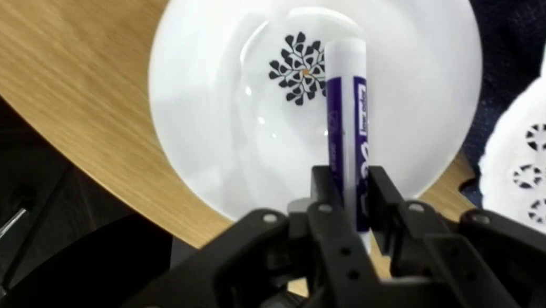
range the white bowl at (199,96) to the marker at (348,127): 2.6 inches
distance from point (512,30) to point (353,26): 3.3 inches
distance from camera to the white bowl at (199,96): 6.8 inches
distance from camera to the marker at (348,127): 6.0 inches
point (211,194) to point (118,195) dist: 4.1 inches
